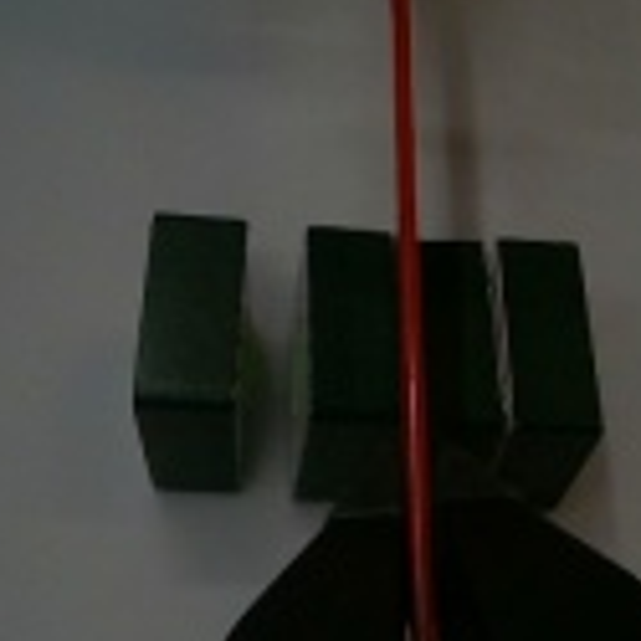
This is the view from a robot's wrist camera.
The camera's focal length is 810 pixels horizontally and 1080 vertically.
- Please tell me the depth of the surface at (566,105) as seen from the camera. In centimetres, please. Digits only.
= 23.3
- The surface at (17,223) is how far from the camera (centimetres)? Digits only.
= 21.4
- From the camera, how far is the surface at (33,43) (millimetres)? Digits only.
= 234
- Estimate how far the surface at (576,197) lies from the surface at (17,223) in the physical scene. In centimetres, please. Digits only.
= 14.9
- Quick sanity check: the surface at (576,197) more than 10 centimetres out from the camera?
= Yes.
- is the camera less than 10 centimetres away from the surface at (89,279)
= No.
